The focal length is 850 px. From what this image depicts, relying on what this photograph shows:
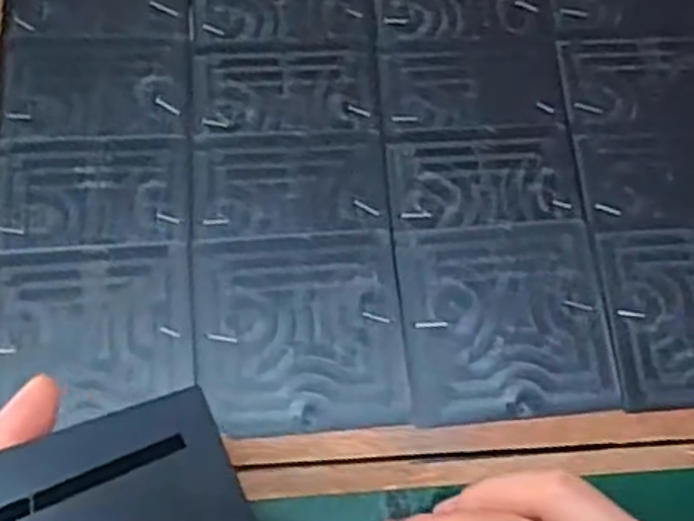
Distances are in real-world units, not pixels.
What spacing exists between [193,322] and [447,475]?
0.116 m

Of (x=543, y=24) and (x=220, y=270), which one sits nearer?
(x=220, y=270)

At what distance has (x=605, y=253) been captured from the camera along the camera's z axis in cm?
34.5

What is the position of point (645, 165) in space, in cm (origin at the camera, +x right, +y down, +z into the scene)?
(12.7, -4.0, 36.5)

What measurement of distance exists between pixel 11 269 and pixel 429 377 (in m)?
0.167

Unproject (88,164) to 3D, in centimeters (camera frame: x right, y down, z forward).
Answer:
(-10.6, -3.9, 34.9)

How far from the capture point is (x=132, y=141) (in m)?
0.354

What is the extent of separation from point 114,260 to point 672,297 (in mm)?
222

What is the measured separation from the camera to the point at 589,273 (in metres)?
0.341

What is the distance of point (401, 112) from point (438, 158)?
27mm

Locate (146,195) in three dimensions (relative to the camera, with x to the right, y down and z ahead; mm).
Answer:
(-81, -26, 344)

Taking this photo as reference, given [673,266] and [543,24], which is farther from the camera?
[543,24]

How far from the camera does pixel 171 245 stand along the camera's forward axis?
0.336m

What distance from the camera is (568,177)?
14.09 inches

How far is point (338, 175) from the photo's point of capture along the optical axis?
1.163ft

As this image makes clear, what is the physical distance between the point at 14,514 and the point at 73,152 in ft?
0.562

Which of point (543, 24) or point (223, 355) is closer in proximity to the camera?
point (223, 355)

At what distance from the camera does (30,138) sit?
352 millimetres

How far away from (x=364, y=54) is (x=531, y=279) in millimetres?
126

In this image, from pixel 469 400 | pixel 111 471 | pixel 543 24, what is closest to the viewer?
pixel 111 471

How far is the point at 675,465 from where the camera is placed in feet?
1.111

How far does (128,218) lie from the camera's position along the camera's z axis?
340 mm

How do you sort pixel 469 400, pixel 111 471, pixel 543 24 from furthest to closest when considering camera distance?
1. pixel 543 24
2. pixel 469 400
3. pixel 111 471
